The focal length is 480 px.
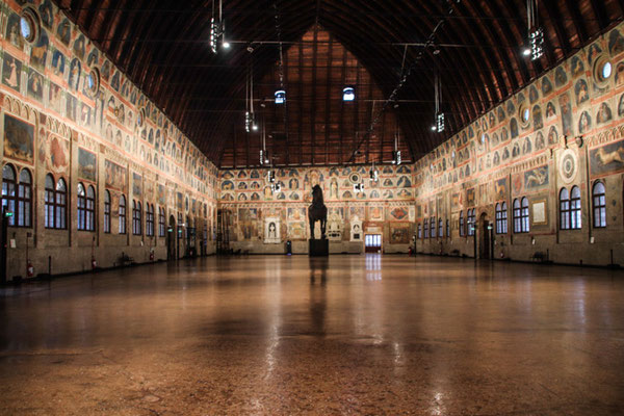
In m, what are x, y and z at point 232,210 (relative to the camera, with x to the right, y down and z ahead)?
(-9.77, 0.32, 59.22)

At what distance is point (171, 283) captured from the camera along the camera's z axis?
15562mm

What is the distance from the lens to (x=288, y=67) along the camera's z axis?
4784cm

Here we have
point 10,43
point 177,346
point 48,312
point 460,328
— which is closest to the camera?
point 177,346

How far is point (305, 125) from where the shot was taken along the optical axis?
180ft

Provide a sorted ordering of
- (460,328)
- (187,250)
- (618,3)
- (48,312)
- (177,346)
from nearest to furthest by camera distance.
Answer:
(177,346)
(460,328)
(48,312)
(618,3)
(187,250)

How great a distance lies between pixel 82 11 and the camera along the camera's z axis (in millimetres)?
21047

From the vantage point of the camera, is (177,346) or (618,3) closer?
(177,346)

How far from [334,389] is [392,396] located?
1.73 ft

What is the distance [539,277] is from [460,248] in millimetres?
24542

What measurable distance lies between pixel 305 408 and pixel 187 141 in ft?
135

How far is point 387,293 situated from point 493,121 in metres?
26.4

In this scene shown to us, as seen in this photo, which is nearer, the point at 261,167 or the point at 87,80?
the point at 87,80

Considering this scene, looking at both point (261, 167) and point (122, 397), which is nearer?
point (122, 397)

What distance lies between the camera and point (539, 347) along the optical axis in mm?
5754

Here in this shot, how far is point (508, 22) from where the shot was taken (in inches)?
1070

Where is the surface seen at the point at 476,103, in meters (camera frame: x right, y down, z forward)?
(12.34, -7.83, 36.12)

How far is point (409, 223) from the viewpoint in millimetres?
58344

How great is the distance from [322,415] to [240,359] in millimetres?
1915

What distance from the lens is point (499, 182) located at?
33.5m

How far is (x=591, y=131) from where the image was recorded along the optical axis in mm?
22938

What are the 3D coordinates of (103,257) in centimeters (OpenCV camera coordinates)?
(-1054, 250, 2439)

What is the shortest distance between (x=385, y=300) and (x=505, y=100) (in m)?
26.0
